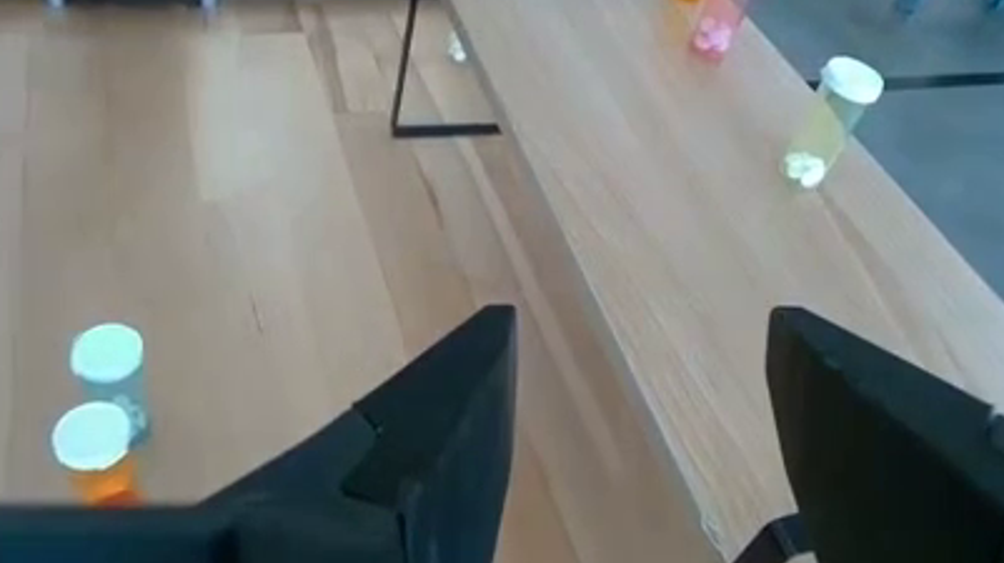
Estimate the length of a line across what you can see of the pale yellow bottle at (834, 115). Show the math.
Real size ≈ 6.5 cm
Edge pixels: (799, 186), (861, 63)
Size in pixels = √((861 - 799)² + (186 - 63)²) = 138 px
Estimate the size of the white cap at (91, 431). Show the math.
Real size ≈ 2.7 cm
Edge pixels: (91, 404), (91, 471)
Size in pixels = 471 - 404 = 67 px
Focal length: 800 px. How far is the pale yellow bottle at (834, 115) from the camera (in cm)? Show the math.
Depth = focal length · real size / size in pixels = 800 · 6.5 / 138 = 37.7 cm
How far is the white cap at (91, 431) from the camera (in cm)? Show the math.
Depth = focal length · real size / size in pixels = 800 · 2.7 / 67 = 32.2 cm
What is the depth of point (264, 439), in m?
0.389
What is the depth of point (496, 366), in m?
0.093
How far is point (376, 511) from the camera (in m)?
0.060
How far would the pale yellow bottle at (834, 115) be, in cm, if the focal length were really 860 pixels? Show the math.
Depth = focal length · real size / size in pixels = 860 · 6.5 / 138 = 40.5 cm
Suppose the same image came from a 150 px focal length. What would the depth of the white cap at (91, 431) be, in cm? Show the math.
Depth = focal length · real size / size in pixels = 150 · 2.7 / 67 = 6.0 cm
